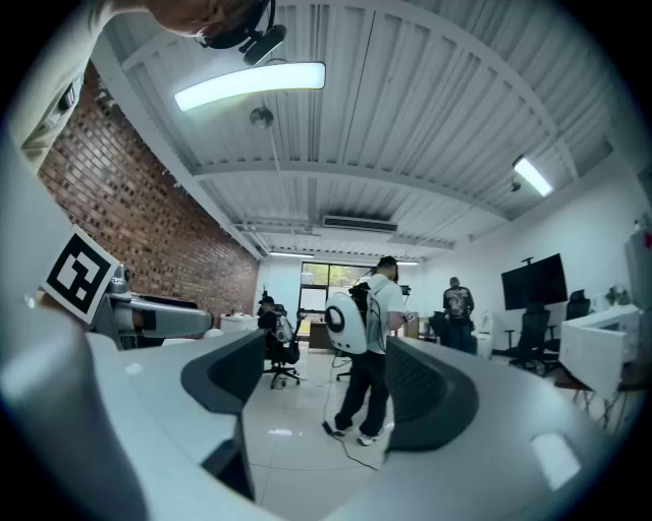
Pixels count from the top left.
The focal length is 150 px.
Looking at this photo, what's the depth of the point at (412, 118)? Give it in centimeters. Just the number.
130.2

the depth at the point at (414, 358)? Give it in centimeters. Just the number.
5.2

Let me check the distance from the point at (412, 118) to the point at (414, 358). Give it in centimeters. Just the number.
224.4

